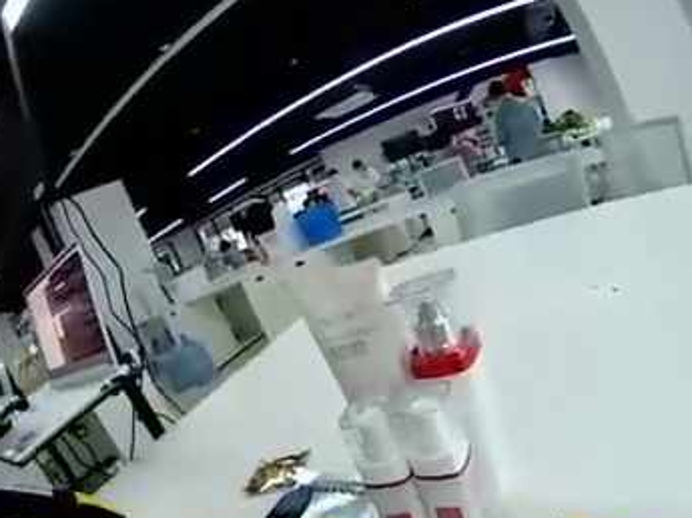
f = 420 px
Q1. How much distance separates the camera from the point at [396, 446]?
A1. About 7.8 in.

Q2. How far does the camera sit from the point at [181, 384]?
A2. About 133.0 in.

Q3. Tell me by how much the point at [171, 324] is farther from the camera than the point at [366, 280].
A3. About 133.5 in.

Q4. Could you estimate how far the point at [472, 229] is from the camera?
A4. About 50.1 in.

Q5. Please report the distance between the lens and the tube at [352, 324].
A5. About 9.5 in.

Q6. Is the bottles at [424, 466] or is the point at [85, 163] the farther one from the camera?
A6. The point at [85, 163].

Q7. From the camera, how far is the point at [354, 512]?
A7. About 11.4 in.

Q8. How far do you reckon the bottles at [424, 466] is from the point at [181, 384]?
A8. About 143.6 in.

